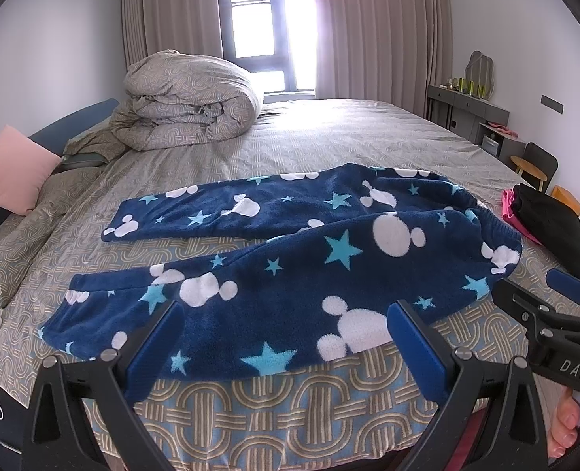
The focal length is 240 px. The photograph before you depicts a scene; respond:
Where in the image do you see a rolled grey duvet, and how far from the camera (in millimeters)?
(188,104), 802 millimeters

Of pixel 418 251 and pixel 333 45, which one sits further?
pixel 333 45

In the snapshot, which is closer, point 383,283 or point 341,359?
point 341,359

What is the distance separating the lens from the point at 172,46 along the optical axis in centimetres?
172.6

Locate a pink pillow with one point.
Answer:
(12,169)

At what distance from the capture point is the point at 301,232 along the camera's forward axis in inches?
13.25

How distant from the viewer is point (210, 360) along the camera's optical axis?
8.47 inches

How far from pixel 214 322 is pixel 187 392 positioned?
85 millimetres

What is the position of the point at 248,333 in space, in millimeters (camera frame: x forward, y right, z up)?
(240, -44, -103)

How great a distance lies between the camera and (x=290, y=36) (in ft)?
6.86

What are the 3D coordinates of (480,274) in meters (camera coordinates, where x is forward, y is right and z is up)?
(0.270, 0.275, -0.055)

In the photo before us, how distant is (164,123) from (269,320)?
96.5 centimetres

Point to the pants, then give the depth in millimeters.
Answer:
(295,270), 306 millimeters

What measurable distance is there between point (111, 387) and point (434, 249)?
0.37 metres

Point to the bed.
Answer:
[358, 127]

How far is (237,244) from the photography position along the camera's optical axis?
0.38 metres

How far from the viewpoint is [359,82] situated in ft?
7.48

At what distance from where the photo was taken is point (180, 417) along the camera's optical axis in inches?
6.78

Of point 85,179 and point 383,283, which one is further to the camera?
point 85,179

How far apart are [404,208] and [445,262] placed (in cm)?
15.0

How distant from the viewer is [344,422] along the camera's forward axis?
0.17m
